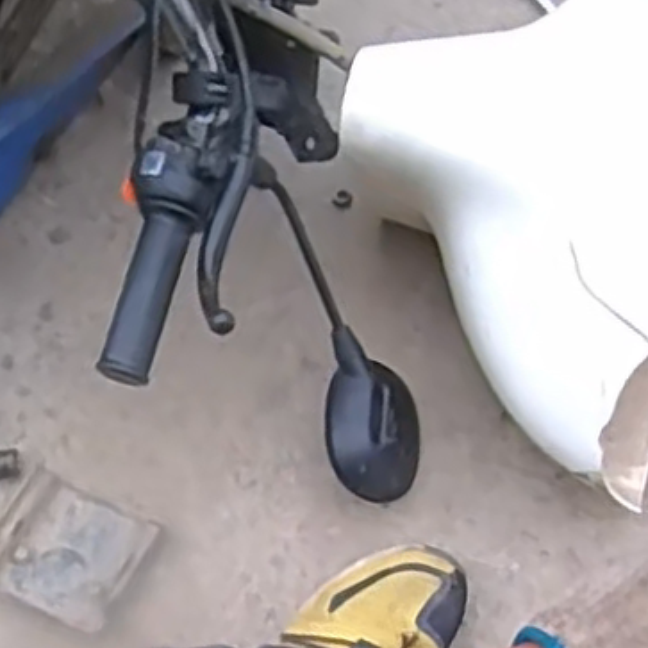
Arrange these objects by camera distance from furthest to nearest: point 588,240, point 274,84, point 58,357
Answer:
point 58,357
point 274,84
point 588,240

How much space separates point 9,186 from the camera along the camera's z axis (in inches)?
37.76

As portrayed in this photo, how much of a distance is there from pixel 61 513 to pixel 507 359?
1.235ft

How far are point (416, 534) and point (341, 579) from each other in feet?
0.265

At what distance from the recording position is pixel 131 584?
83.9 cm

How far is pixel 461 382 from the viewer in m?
0.920

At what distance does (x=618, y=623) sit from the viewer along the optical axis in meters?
0.288

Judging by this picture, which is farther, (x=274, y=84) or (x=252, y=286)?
(x=252, y=286)

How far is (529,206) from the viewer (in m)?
0.760

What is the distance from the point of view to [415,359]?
3.029 feet

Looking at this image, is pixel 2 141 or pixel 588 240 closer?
pixel 588 240

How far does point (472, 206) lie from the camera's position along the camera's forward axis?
2.560 ft

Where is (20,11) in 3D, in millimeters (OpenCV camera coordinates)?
(-238, -244, 917)

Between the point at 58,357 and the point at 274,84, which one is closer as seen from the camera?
the point at 274,84

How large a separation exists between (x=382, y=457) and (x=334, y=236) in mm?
228

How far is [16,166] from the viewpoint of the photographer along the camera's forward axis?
95.0 cm

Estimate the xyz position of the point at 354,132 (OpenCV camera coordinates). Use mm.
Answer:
(23, -132, 782)

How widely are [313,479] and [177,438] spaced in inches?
4.84

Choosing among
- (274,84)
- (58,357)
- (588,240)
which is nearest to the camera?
(588,240)

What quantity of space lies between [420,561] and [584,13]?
1.383 ft

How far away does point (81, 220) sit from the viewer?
983mm

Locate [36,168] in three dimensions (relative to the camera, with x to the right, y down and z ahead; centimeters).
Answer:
(-25.3, -13.4, 100.7)

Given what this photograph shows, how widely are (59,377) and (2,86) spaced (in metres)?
0.236
